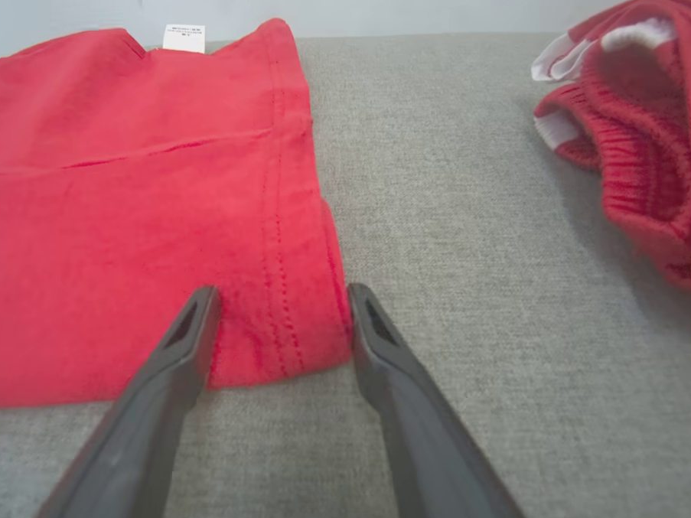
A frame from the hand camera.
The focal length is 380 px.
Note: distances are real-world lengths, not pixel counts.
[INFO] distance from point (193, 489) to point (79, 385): 4 cm
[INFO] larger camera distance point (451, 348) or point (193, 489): point (451, 348)
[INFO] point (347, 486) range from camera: 8 cm
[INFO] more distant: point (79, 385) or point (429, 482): point (79, 385)
